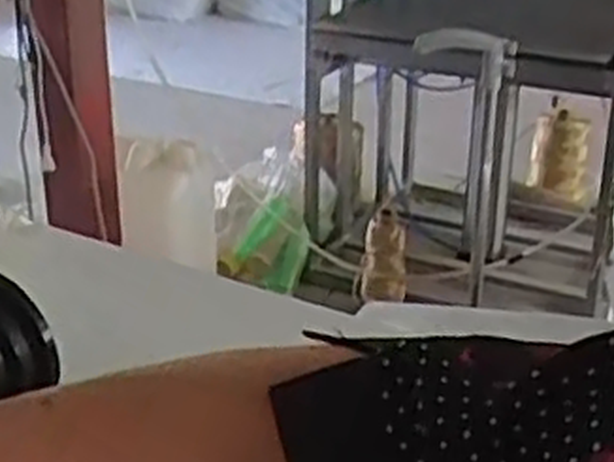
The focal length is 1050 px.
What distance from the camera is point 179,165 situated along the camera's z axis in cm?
201.4

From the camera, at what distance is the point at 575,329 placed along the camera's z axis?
3.934 ft

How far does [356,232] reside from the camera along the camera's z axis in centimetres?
240.7

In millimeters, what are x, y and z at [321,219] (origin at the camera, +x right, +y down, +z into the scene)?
(31, -25, 2355)

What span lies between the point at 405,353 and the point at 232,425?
0.201 ft

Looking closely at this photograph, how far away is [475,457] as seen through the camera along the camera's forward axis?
0.32 m

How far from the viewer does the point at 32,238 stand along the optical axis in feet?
2.73

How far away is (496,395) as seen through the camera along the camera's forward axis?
32.5 centimetres

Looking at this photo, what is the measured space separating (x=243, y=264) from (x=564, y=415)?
6.183ft

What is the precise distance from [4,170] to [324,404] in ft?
8.19

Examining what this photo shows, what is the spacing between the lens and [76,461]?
1.126 ft

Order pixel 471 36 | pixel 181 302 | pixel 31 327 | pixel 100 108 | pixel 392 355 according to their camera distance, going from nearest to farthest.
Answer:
pixel 392 355 → pixel 31 327 → pixel 181 302 → pixel 471 36 → pixel 100 108

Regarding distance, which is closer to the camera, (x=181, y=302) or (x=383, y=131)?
(x=181, y=302)

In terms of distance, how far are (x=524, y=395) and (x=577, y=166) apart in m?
2.27

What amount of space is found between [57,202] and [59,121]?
0.675 ft

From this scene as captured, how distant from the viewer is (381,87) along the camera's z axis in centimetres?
256.4

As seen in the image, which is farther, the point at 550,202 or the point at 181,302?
the point at 550,202

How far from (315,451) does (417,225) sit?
2188 mm

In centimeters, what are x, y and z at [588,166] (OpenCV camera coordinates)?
(65.4, -15.0, 250.5)

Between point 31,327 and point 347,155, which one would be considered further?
point 347,155

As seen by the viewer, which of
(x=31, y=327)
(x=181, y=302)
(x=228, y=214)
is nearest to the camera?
(x=31, y=327)

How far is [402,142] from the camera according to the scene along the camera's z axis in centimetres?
264.0

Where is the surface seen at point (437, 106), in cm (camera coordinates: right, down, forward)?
(31.7, -30.2, 258.4)
